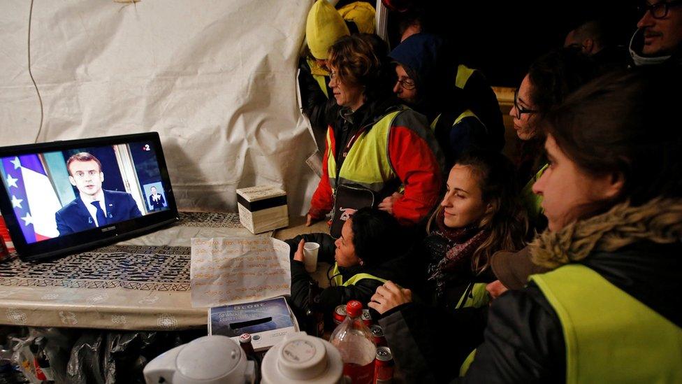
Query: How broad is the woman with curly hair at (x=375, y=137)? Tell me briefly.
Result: Probably around 0.44 m.
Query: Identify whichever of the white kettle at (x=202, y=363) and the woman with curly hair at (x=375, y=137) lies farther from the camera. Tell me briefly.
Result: Looks like the woman with curly hair.
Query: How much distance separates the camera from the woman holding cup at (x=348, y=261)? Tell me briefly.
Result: It's about 1.40 m away.
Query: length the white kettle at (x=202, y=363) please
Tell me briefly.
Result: Maybe 0.22 m.
